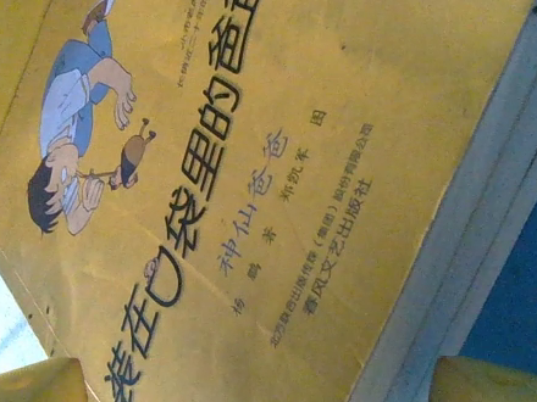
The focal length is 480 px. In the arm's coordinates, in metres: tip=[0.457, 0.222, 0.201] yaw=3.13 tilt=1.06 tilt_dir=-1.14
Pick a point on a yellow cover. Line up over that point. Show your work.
Yellow cover: at (309, 59)
Spot straight below the gripper: (257, 381)
Offset right in the picture ≈ 0.021 m
Offset up in the picture ≈ 0.064 m
Picture right, in the arm's axes = (cos(yaw), sin(yaw)) = (cos(3.13), sin(3.13)) = (-1.000, 0.012)
Picture up, in the arm's axes = (-sin(yaw), cos(yaw)) = (-0.012, -1.000)
Move = offset right × picture right + offset up × picture up = 0.021 × (-1.000, 0.012) + 0.064 × (-0.012, -1.000) = (-0.022, -0.064) m
Goal = tip + move = (0.457, 0.222) + (-0.022, -0.064) = (0.435, 0.158) m
Distance to move = √((-0.022)² + (-0.064)²) = 0.068 m
Lined up before the move (within 0.02 m)? 0.068 ≥ 0.02, so no
